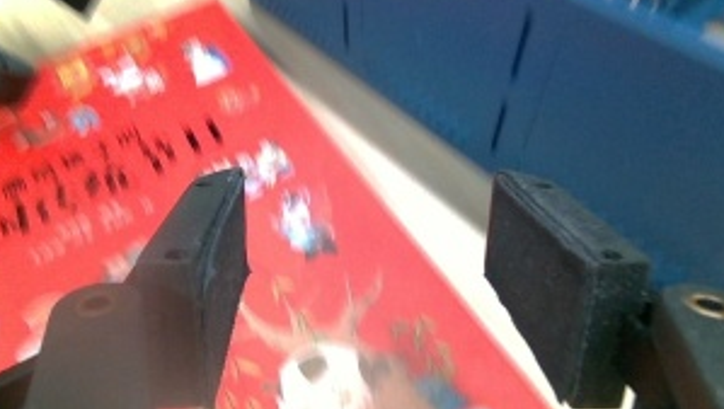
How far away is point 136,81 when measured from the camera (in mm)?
216

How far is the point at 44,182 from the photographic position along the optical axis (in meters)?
0.184

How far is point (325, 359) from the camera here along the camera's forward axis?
144 millimetres

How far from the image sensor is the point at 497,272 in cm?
10.3

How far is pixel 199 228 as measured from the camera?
7.7 centimetres

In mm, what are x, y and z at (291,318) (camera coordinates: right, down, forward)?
(-20, 32, 151)

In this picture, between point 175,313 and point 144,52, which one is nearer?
point 175,313

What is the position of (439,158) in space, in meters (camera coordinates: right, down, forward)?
(0.031, -0.019, 0.216)

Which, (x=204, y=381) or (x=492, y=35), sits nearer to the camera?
(x=204, y=381)

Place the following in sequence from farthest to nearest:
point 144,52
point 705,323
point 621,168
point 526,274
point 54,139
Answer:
point 144,52
point 54,139
point 621,168
point 526,274
point 705,323

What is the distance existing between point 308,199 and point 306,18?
0.368 feet

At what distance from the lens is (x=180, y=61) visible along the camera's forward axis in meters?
0.222

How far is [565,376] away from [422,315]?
2.75 inches

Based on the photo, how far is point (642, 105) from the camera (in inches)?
5.52

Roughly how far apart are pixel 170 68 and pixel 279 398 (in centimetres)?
14.9

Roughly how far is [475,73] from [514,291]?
0.104 metres

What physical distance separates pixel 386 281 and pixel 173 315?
0.305 ft

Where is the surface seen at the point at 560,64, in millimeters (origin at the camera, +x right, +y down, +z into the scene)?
(56, -40, 151)

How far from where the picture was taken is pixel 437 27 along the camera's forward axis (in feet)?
0.595

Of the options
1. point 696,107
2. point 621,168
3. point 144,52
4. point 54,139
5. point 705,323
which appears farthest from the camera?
point 144,52

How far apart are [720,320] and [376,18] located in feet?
0.546

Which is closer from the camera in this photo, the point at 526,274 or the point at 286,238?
the point at 526,274

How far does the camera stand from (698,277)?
16.1 cm
